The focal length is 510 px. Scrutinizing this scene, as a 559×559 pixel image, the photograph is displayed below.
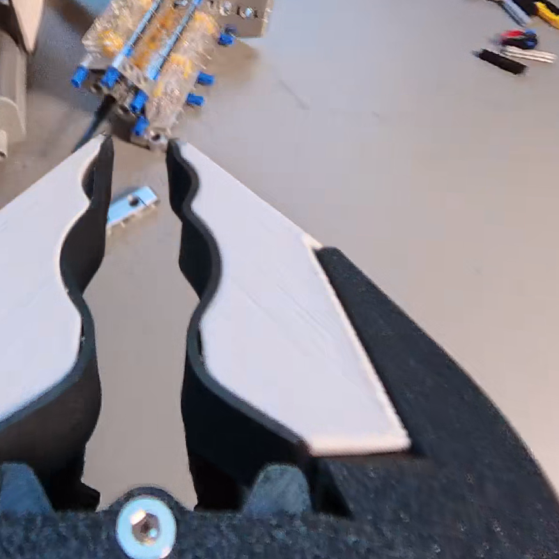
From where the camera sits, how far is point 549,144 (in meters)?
0.28

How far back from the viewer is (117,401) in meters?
0.19

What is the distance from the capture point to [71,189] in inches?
3.97

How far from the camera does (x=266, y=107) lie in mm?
257
